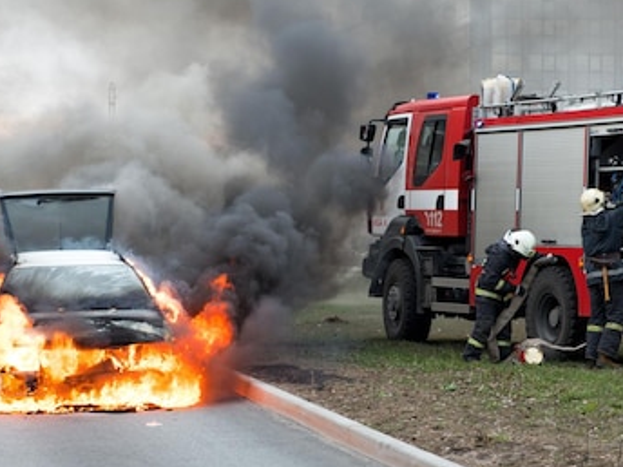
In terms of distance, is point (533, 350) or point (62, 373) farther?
point (533, 350)

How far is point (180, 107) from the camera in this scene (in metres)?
18.9

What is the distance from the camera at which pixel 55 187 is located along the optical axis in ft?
59.6

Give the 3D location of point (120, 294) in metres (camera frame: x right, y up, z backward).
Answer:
(-1.74, -0.55, -13.20)

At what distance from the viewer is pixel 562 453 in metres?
9.09

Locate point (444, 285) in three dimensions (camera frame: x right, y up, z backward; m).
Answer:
(1.61, -0.62, -17.50)

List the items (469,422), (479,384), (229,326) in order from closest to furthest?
(469,422) → (479,384) → (229,326)

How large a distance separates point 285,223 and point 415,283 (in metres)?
1.98

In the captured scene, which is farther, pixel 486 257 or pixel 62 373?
pixel 486 257

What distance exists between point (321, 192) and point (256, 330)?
2.49 m

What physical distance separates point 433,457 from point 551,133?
25.1 ft

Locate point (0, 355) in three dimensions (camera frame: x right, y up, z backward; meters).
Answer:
(-2.61, -1.03, -12.15)

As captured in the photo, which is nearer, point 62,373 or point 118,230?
point 62,373

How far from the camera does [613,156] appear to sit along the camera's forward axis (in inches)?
601

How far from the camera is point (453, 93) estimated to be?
19.9m

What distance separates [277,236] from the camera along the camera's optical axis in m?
16.7

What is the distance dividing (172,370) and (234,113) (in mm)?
6320

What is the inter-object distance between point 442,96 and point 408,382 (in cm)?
620

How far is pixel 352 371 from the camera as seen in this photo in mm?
14459

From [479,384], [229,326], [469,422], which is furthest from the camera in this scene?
[229,326]

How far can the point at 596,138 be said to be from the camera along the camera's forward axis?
15.3 m

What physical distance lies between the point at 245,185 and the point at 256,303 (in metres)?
1.93

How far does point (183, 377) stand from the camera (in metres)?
13.0
